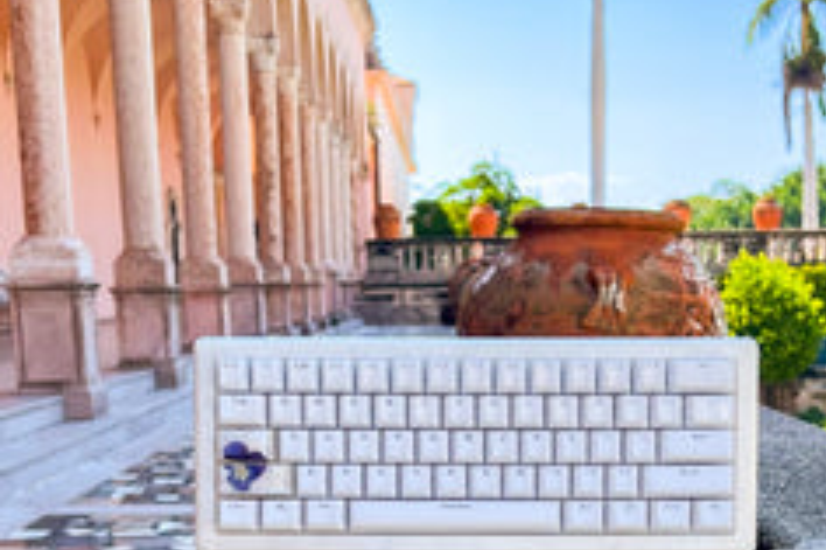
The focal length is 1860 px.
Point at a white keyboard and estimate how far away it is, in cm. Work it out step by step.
Position in the image: (477, 446)
Opposite edges: (197, 446), (750, 446)
Size in pixels = 750 - 197 = 553 px
Actual size ≈ 31.5 cm
Depth = focal length × actual size / size in pixels = 1860 × 31.5 / 553 = 105.9 cm
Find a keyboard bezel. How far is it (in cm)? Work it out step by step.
Position in the image: (474, 544)
Opposite edges: (201, 453), (754, 453)
Size in pixels = 754 - 201 = 553 px
Actual size ≈ 31.2 cm
Depth = focal length × actual size / size in pixels = 1860 × 31.2 / 553 = 104.9 cm
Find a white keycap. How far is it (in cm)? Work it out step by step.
Position in the image: (456, 516)
Opposite edges: (351, 516), (558, 516)
Size in pixels = 558 - 351 = 207 px
Actual size ≈ 11.7 cm
Depth = focal length × actual size / size in pixels = 1860 × 11.7 / 207 = 105.1 cm
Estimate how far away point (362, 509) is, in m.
1.05
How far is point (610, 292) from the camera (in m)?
1.55
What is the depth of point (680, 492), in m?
1.05
